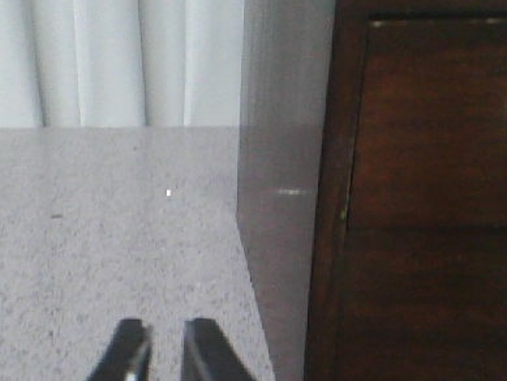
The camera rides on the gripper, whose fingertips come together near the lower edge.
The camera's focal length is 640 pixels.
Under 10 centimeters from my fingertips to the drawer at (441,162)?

No

